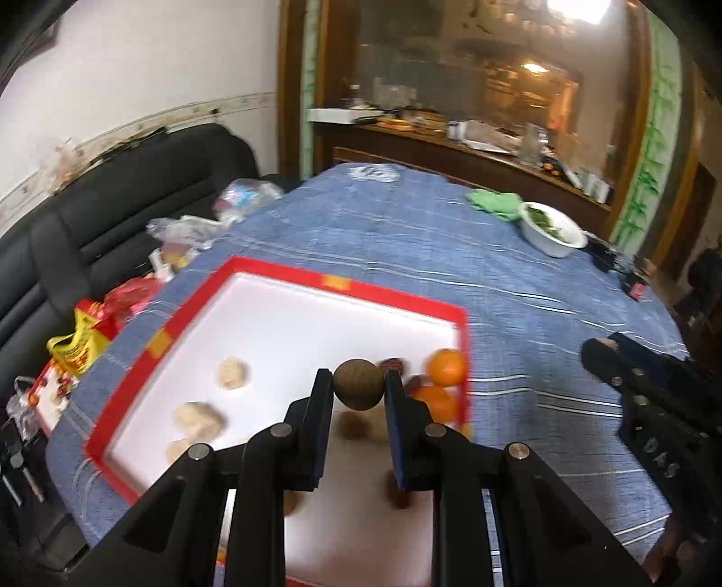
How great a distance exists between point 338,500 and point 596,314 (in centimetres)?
41.5

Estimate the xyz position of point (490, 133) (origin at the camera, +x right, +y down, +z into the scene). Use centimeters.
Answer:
(48.8, -63.4, 79.7)

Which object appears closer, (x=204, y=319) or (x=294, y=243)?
(x=204, y=319)

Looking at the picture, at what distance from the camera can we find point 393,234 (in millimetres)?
369

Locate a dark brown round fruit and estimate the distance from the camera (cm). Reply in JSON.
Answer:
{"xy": [358, 390], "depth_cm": 10.5}

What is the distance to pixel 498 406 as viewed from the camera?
0.661ft

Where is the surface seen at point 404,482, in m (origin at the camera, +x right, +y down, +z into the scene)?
(0.013, 0.048, 0.063)

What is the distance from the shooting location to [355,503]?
0.466ft

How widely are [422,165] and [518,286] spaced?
658 mm

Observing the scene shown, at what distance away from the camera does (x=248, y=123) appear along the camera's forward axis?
1.13 meters

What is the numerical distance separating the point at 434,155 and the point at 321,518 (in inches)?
36.14

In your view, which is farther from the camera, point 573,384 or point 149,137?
point 149,137

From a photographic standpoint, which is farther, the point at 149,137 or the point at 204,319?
the point at 149,137

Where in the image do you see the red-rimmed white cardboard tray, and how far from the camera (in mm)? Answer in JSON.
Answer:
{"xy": [280, 325], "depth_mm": 246}

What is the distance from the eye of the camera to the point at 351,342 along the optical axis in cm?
24.1

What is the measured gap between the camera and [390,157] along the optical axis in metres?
0.87

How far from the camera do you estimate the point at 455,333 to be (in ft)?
0.85

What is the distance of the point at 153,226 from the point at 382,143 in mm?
792

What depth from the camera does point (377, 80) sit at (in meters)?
0.91
